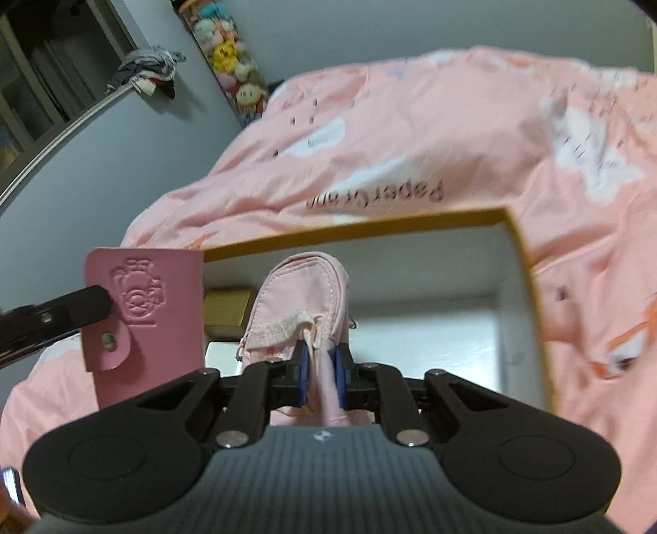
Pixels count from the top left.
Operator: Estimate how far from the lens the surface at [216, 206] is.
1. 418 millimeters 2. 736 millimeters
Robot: 1
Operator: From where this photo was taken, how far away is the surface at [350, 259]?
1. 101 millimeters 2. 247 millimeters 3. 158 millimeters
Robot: 2
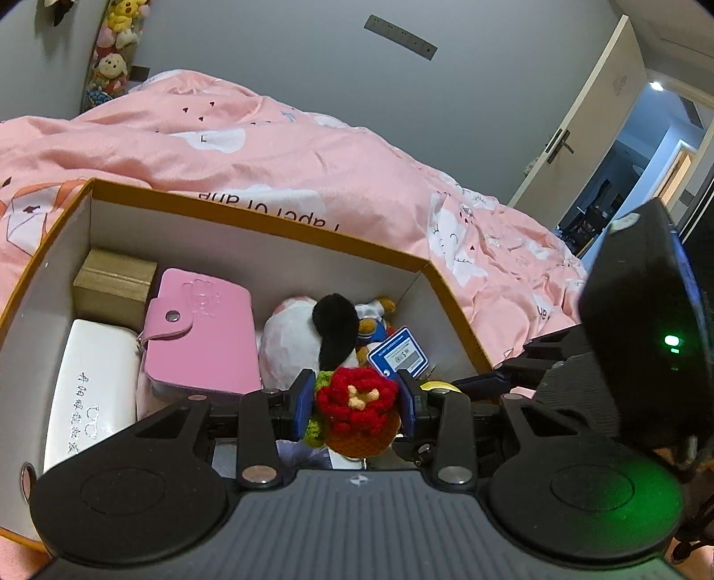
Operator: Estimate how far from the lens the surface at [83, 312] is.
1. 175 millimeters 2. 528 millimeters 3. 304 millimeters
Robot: 1
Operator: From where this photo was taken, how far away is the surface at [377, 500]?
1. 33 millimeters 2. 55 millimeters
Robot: 2
